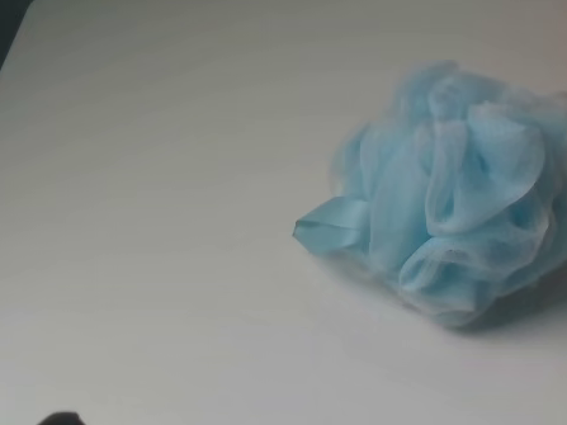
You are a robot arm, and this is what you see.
Q1. Tell me the distance from the viewpoint to the point at [368, 287]. A rough figure will do.
A1. 46 centimetres

Q2. Is the point at [338, 352] at a shallower depth than the point at [213, 194]? True or false?
A2. true

Q3. Estimate the distance between the camera and the point at [335, 75]. A rough figure will do.
A3. 59 centimetres

Q4. what depth is the point at [518, 208] at
A rough figure will do.
A4. 38 centimetres

